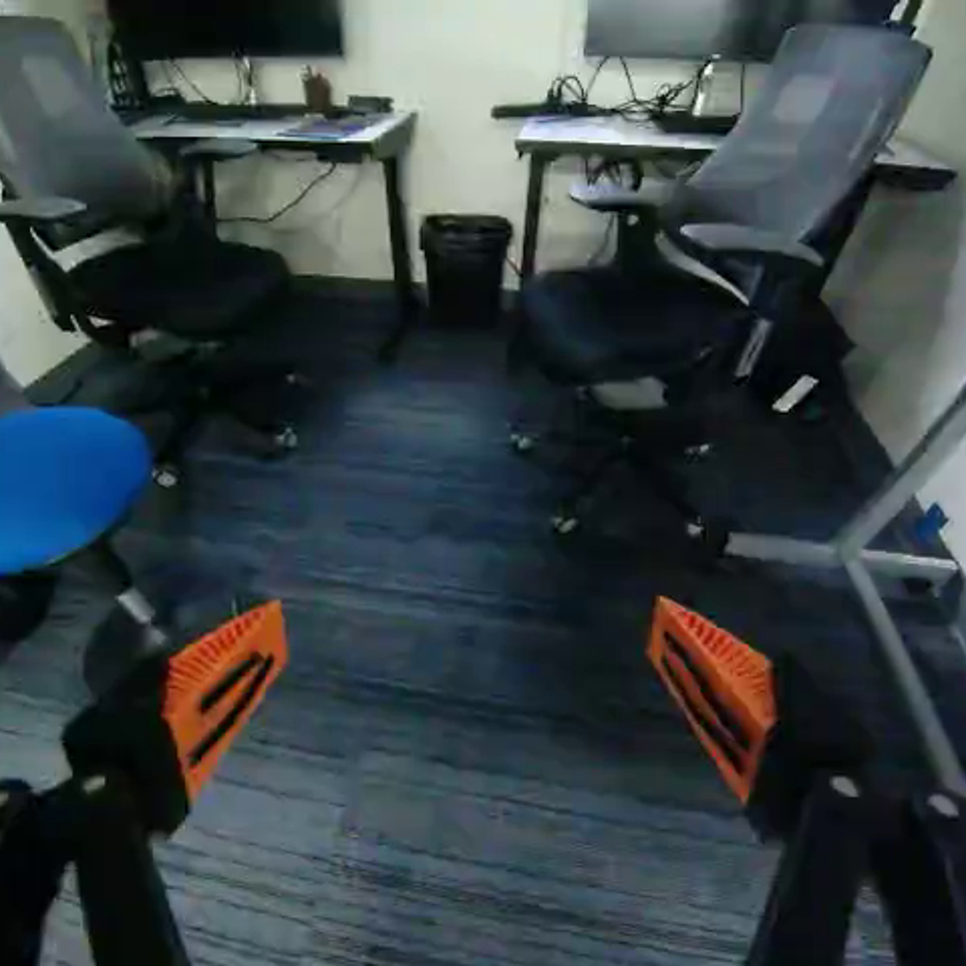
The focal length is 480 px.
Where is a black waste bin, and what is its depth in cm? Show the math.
Location: (463, 246)
Edges: (427, 271), (502, 271)
Apparent span = 502 - 427 = 75 px
Physical span ≈ 31.3 cm
Distance = focal length × physical span / apparent span = 480 × 31.3 / 75 = 200.3 cm
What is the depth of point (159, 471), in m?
1.454
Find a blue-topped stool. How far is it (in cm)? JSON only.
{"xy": [29, 494], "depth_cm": 69.4}
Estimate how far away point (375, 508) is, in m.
1.417
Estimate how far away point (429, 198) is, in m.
2.051
